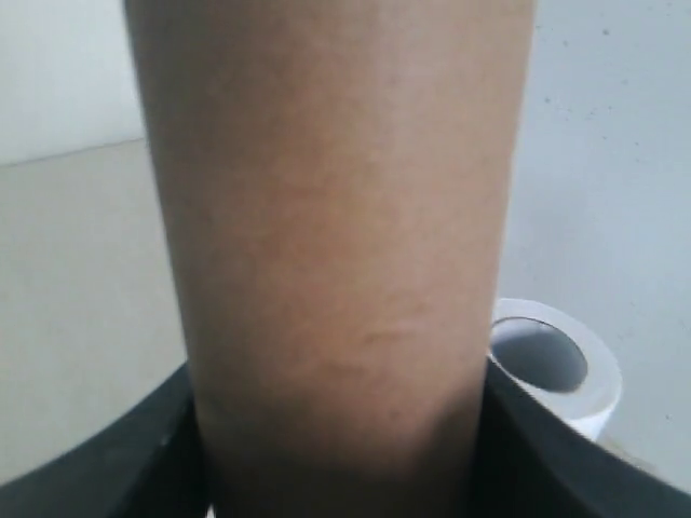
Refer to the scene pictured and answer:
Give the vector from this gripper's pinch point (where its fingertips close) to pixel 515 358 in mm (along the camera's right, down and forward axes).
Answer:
(96, 36, 176)

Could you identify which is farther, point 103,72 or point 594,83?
point 103,72

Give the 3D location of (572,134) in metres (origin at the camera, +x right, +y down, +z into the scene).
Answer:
(0.200, -0.089, 0.468)

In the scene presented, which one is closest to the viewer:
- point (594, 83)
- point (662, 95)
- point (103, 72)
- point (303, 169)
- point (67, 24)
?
point (303, 169)

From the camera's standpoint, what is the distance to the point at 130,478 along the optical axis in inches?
2.58

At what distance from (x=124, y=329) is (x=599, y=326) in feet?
1.57

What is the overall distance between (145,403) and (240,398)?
2.2 centimetres

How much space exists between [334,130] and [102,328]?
1.906ft

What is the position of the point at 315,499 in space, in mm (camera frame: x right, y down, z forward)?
(-4, 38, 78)

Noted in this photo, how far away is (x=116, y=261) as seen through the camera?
65.4cm

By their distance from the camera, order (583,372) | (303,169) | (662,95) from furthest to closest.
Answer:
(662,95)
(583,372)
(303,169)

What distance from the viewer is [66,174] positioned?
0.80 metres

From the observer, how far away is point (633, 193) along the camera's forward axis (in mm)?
442

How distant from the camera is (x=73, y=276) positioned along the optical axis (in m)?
0.62

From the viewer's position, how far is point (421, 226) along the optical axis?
65 millimetres

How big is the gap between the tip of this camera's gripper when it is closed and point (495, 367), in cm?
3.5

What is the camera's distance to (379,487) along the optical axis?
0.08 m

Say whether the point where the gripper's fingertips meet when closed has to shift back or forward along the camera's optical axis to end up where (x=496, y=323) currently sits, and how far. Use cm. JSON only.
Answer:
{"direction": "forward", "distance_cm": 17.6}

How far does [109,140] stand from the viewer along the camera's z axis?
0.82 meters

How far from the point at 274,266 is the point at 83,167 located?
33.53 inches

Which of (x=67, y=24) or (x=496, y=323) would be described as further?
(x=67, y=24)

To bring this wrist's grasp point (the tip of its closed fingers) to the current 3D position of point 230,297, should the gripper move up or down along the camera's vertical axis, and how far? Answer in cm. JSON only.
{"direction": "up", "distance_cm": 2.4}

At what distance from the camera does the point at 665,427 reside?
0.48m

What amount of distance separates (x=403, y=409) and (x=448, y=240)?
0.03 metres

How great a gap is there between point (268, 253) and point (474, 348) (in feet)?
0.12

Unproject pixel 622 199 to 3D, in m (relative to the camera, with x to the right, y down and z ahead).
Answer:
(0.234, -0.031, 0.451)
